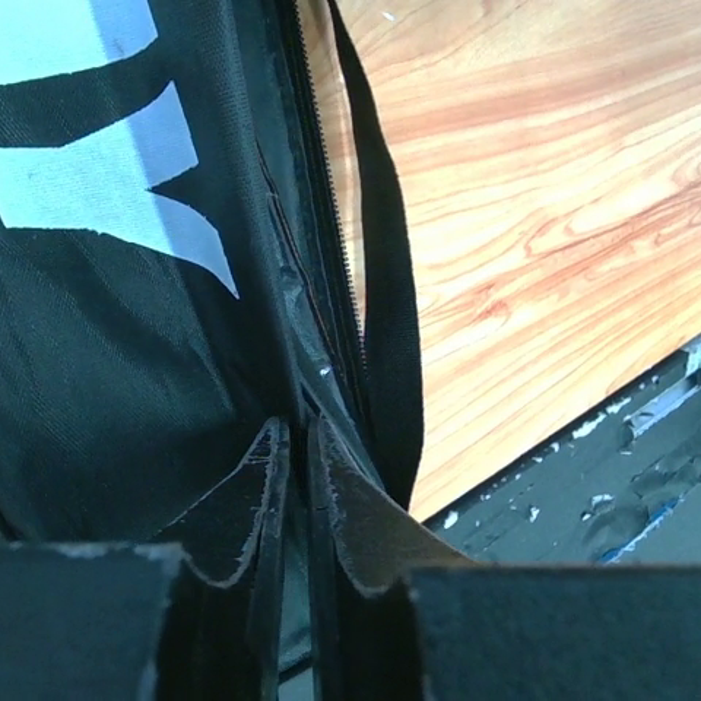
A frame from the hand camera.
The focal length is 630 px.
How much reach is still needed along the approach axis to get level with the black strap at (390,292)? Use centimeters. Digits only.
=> 6.0
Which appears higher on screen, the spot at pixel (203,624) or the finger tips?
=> the finger tips
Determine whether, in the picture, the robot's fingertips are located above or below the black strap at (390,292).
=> below
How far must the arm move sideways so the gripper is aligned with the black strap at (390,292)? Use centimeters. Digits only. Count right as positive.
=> +2.8
